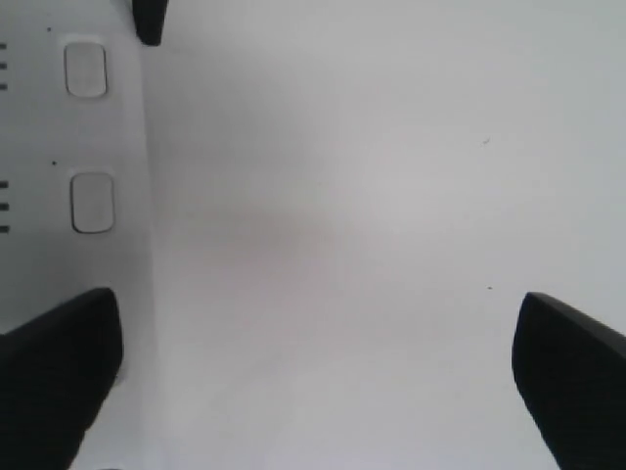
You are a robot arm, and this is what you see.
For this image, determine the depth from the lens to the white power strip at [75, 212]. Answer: Close to 5.6 inches.
